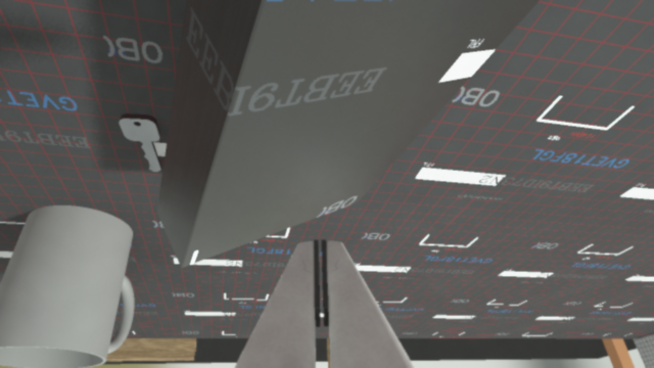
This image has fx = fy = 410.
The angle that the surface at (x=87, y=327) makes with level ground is 90°.
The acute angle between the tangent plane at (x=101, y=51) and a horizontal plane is 0°.
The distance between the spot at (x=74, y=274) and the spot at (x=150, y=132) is 0.127 metres.
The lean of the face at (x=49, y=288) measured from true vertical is 1°.
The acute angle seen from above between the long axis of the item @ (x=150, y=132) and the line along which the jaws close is 83°.
